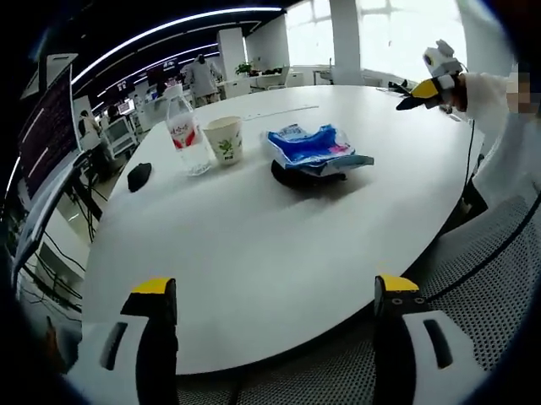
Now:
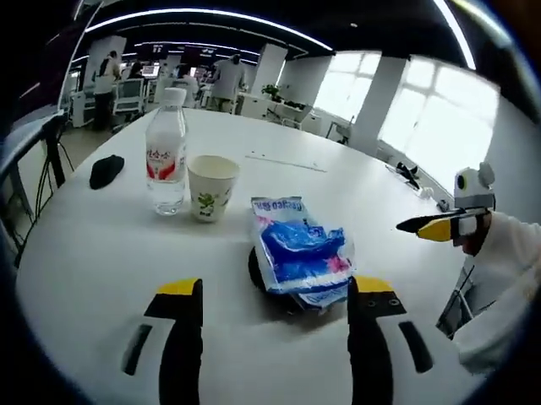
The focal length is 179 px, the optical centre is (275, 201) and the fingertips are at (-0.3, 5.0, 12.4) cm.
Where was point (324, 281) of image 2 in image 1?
[328, 157]
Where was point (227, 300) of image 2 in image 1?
[263, 200]
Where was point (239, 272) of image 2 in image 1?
[267, 181]
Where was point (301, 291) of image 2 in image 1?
[311, 163]
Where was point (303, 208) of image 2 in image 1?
[301, 131]
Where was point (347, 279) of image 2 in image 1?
[348, 154]
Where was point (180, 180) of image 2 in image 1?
[202, 142]
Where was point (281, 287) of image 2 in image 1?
[294, 163]
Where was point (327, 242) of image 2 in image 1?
[321, 134]
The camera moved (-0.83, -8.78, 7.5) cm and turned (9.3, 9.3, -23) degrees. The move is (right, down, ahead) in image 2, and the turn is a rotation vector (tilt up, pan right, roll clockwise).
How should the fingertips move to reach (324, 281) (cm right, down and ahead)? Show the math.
Same point in image 1: (328, 157)
Lens distortion: too large to triangulate
Depth by eye ≈ 18.4 cm
Right of the camera ≈ 5.5 cm
Down from the camera ≈ 9.1 cm
From the fingertips = (right, down, depth) - fingertips = (5.5, 9.1, 18.4) - (-0.3, 5.0, 12.4) = (5.8, 4.1, 6.0) cm
Between the fingers? no
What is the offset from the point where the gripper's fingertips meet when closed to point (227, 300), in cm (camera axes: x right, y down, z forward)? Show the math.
Same point in image 1: (263, 200)
Lens distortion: too large to triangulate
Depth by eye ≈ 16.9 cm
Right of the camera ≈ -5.3 cm
Down from the camera ≈ 10.9 cm
From the fingertips = (right, down, depth) - fingertips = (-5.3, 10.9, 16.9) - (-0.3, 5.0, 12.4) = (-5.0, 5.9, 4.5) cm
Between the fingers? no
